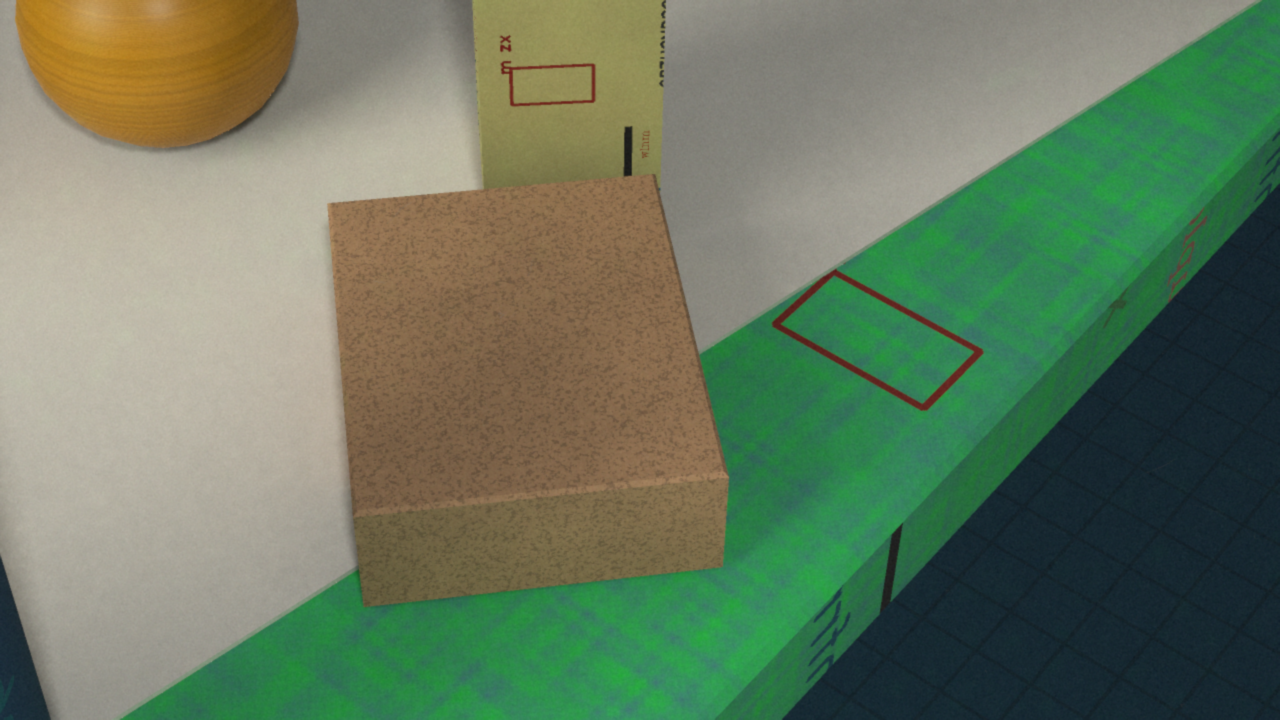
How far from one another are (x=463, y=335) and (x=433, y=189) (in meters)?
0.077

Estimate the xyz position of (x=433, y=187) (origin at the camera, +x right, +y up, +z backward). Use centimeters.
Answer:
(-4.5, 3.8, -47.5)

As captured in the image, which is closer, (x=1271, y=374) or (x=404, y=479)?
(x=404, y=479)

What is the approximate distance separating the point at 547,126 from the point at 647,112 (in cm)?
2.0

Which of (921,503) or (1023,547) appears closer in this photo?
(921,503)

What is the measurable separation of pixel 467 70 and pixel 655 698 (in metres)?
0.180

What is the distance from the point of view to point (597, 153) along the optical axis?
445mm

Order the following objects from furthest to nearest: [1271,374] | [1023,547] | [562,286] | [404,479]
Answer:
[1271,374]
[1023,547]
[562,286]
[404,479]

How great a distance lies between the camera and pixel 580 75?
0.430m

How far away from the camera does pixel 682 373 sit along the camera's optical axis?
399 millimetres

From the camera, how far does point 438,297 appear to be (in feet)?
1.353

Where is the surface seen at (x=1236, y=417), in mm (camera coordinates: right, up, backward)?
(457, -44, -1664)

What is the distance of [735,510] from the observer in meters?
0.413

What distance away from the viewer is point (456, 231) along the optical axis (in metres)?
0.425

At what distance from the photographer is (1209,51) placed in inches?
20.27

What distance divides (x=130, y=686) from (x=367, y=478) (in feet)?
0.182

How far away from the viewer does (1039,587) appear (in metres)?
1.546

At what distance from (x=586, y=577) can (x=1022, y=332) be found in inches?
4.40

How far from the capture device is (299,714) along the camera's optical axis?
0.379 meters

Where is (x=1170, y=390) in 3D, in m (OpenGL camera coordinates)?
(0.411, -0.024, -1.683)

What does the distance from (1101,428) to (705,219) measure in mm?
1235

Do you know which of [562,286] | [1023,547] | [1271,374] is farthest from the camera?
[1271,374]

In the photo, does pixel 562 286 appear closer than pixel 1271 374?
Yes
